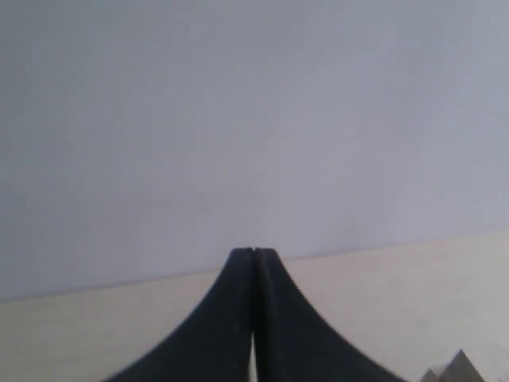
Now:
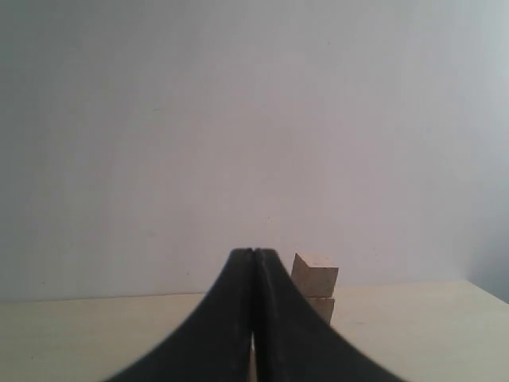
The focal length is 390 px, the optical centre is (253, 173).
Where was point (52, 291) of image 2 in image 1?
[86, 284]
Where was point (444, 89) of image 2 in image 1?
out of view
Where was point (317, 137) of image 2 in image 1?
[442, 77]
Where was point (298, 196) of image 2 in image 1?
[396, 158]
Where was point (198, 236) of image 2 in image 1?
[262, 213]
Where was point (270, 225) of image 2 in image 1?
[354, 193]
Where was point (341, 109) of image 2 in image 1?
[487, 33]
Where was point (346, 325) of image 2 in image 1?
[438, 312]
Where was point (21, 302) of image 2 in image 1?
[51, 298]
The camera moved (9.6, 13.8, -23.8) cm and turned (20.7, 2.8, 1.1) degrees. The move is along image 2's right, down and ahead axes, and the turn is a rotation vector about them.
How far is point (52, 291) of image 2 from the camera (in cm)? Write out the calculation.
Match in image 1: (86, 284)
Lens distortion: small
Without the rotation = (86, 284) rotated by (-20.7, -2.8, -1.1) degrees = (30, 473)
Parallax in y = 473 − 291 = 182 px
Pixels from centre = 473 − 173 = 300 px
Depth = (focal length × move down − pixels from centre × move ahead) ÷ parallax = (390 × 13.8 − 300 × (-23.8)) ÷ 182 = (5382 − (-7140)) ÷ 182 = 12522 ÷ 182 = 68.8 cm
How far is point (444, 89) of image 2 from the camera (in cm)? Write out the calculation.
Match in image 1: out of view, so can't triangulate
Estimated depth ≈ 87.0 cm
